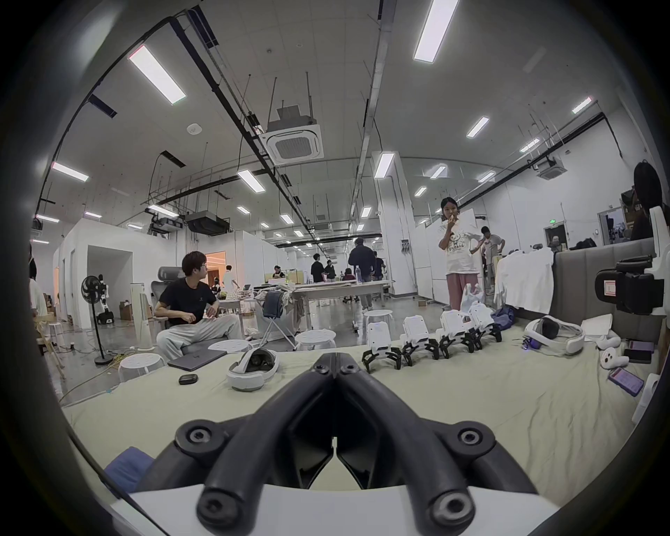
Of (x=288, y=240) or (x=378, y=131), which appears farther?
(x=288, y=240)

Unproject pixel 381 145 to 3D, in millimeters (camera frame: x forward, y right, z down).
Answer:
(5663, 1532, -4103)

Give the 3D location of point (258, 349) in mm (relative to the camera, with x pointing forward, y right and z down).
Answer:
(782, -342, 358)

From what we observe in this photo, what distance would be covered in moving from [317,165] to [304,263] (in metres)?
4.020

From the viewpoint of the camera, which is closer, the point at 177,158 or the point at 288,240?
the point at 177,158

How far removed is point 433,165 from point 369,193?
2894mm

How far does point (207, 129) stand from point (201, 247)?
180.34 inches

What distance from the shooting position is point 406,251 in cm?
599.8

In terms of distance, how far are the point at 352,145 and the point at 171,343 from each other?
675.4cm

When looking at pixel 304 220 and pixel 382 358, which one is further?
pixel 304 220

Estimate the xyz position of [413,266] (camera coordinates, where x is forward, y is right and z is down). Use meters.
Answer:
(5.883, 2.444, -0.068)

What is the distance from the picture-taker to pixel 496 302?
0.927 m

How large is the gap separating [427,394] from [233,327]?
5.393 feet

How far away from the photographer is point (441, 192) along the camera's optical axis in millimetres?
7252

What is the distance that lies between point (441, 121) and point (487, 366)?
665.6 centimetres

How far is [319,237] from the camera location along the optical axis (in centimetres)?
865.1

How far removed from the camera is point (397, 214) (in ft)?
20.238

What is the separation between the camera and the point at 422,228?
186.50 inches

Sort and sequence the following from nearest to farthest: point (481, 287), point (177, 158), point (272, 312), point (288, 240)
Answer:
point (481, 287), point (272, 312), point (177, 158), point (288, 240)

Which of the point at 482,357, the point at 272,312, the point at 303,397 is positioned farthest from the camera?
the point at 272,312

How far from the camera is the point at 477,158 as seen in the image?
5.857 metres

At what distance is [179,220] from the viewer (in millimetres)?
5962

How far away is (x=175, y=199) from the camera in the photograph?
4.667m
